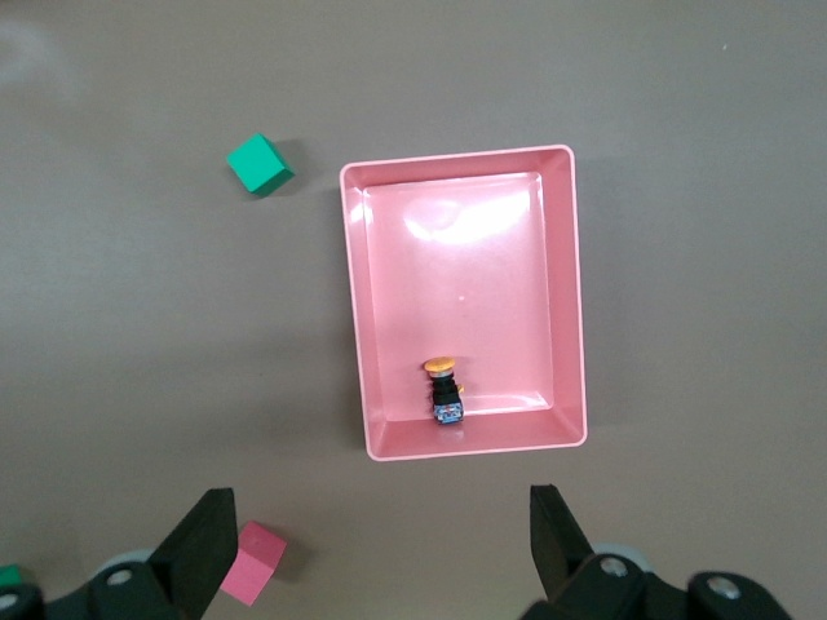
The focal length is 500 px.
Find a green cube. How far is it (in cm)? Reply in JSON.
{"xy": [260, 167], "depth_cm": 56.4}
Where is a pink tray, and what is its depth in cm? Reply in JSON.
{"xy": [463, 261], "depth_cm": 62.0}
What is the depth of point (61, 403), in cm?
65.2
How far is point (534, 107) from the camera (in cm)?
59.6
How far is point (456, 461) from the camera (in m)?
0.654
